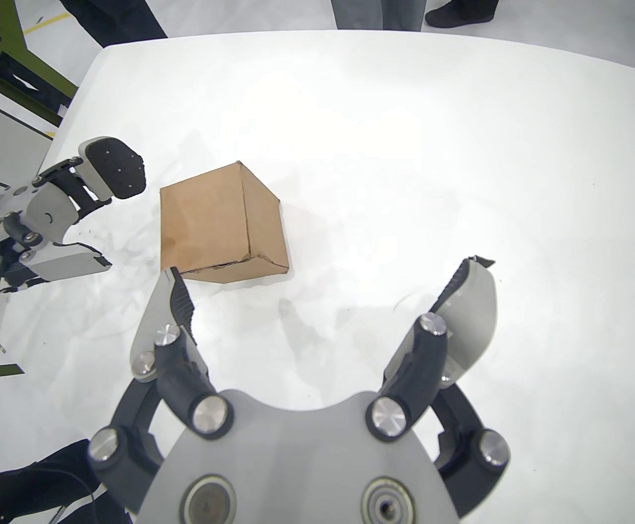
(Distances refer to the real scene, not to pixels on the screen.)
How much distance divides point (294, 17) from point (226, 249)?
1510mm

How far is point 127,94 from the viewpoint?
14.72 inches

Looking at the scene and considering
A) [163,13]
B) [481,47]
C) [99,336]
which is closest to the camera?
[481,47]

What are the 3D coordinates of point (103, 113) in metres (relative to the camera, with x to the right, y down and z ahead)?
(-0.343, -0.228, 0.382)

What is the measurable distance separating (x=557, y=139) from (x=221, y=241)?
313 millimetres

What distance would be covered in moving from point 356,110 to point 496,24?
47.03 inches

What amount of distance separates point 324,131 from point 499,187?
183mm

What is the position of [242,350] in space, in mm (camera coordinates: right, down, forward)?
(-68, 105, 245)

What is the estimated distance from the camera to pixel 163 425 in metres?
0.254

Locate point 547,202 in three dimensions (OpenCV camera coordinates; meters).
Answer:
(0.212, -0.040, 0.193)

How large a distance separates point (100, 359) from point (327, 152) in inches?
15.11

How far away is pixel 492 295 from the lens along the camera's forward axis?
78 mm

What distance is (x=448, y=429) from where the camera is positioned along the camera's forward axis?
0.247ft

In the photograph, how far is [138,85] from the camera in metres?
0.370

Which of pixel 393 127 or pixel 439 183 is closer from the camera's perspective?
pixel 439 183

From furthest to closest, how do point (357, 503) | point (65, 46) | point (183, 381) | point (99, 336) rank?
point (65, 46) → point (99, 336) → point (183, 381) → point (357, 503)

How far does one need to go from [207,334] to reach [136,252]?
5.95 inches

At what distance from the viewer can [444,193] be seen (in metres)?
0.219

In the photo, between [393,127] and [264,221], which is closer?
[264,221]

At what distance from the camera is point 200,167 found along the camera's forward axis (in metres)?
0.302

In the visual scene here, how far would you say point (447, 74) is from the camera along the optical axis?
0.779 ft

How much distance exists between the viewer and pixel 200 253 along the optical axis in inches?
7.11

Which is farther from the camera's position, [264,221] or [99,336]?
[99,336]
